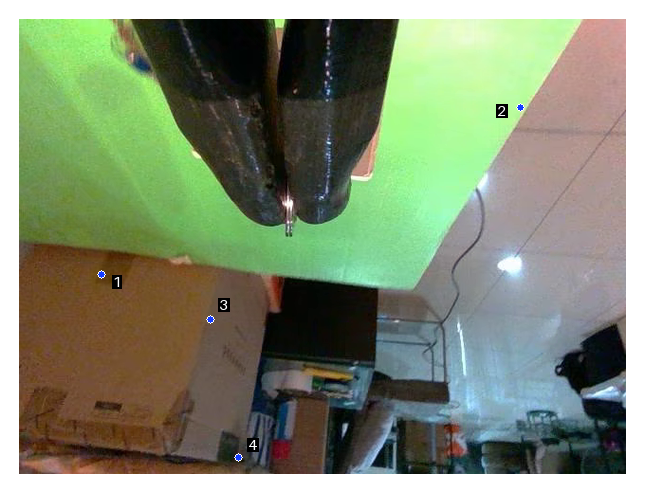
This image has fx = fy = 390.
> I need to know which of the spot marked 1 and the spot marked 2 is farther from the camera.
spot marked 1
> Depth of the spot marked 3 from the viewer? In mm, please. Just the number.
549
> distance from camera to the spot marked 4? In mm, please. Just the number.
722
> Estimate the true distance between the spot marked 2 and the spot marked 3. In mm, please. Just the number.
455
